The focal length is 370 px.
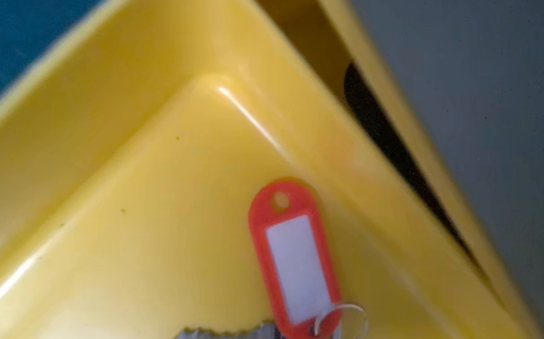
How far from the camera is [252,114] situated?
122mm

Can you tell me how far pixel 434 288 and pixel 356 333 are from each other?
33mm

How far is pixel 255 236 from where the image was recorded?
0.380 ft

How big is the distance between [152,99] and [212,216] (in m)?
0.037

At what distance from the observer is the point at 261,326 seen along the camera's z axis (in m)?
0.117

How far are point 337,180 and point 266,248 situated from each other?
0.032 metres

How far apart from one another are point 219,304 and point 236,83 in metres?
0.065

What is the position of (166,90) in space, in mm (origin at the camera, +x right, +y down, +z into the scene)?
(-31, -22, 118)

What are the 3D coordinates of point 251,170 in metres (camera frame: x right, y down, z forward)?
(-0.006, 0.001, 0.121)

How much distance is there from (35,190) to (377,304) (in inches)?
4.31

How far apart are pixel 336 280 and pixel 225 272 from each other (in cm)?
3.6

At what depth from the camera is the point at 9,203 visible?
4.30 inches

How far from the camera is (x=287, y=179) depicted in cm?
12.1

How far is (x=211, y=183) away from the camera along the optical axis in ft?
0.390

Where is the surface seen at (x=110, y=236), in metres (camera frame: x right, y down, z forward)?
(-0.047, 0.019, 0.115)

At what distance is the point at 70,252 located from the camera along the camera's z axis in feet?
0.372

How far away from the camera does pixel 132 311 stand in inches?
4.50

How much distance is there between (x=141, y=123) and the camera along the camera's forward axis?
0.118 m
